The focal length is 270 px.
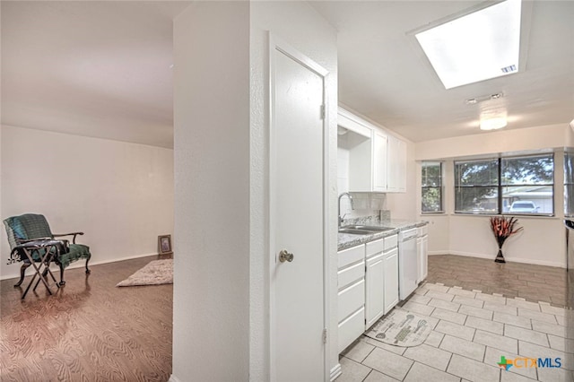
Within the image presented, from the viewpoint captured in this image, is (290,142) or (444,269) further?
(444,269)

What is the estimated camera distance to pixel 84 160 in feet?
16.0

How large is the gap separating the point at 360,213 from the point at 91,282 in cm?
406

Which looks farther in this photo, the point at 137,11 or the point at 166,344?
the point at 166,344

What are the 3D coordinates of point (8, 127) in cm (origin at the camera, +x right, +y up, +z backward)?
(-433, 98, -413)

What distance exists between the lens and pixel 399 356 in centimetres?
210

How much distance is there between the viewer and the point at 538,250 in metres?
4.84

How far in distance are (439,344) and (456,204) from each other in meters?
4.36

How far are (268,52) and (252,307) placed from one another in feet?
4.13

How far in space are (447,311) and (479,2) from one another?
2.84 m

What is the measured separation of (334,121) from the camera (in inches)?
72.9

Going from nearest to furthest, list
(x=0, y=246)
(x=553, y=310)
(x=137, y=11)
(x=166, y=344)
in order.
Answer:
(x=137, y=11), (x=166, y=344), (x=553, y=310), (x=0, y=246)

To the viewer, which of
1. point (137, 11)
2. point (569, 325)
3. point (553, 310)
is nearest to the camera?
point (569, 325)

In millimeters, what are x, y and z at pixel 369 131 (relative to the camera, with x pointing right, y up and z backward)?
(1004, 730, -3250)

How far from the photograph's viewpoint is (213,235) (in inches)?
56.9

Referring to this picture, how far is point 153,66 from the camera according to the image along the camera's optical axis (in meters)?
2.38

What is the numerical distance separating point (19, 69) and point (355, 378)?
3767mm

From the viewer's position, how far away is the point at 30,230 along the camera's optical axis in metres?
3.79

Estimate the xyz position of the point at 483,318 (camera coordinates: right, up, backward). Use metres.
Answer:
(2.02, -1.31, -2.73)

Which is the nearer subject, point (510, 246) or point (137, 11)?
point (137, 11)

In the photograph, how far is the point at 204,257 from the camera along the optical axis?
1.49m

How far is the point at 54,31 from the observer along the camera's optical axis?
1854 mm

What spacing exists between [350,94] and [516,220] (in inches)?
176
